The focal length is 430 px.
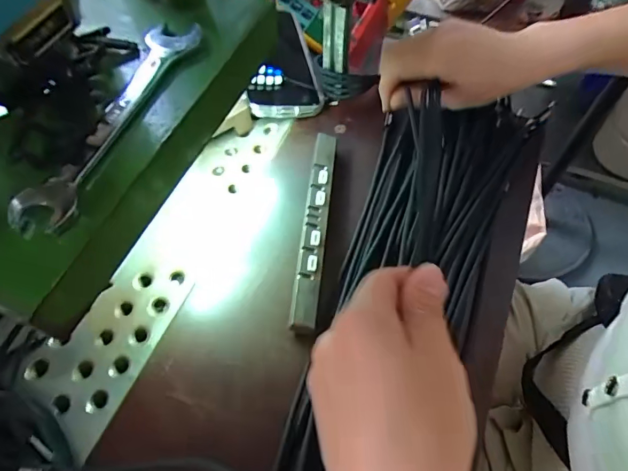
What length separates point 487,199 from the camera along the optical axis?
35.5 cm

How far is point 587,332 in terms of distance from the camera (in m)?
0.41

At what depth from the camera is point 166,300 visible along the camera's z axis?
33.5 cm

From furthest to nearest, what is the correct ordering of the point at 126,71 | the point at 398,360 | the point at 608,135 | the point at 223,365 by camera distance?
the point at 608,135 → the point at 223,365 → the point at 126,71 → the point at 398,360

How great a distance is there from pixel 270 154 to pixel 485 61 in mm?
201

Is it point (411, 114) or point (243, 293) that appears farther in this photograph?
point (411, 114)

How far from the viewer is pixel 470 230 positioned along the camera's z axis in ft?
1.12

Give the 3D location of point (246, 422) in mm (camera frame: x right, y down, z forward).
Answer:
(-45, 126, 289)

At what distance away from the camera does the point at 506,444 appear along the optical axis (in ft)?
1.39

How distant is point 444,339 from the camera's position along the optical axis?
182 millimetres

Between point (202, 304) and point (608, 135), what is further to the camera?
point (608, 135)

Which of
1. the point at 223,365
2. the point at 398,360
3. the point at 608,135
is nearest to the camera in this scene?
the point at 398,360

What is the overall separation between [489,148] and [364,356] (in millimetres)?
270

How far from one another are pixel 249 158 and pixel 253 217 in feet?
0.22

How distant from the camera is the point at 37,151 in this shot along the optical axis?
22.4 cm

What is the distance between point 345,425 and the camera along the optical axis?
16.9 centimetres

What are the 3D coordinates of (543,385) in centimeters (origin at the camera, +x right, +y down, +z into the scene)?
(21.0, 13.8, 39.2)

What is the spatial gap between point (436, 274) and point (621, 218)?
4.869ft

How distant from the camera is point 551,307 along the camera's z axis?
0.46 m

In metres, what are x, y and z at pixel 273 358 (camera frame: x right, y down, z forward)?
(-0.029, 0.088, 0.304)

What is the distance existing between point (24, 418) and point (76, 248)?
159mm

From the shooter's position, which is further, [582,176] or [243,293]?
[582,176]

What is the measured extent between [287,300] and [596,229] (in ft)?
4.55
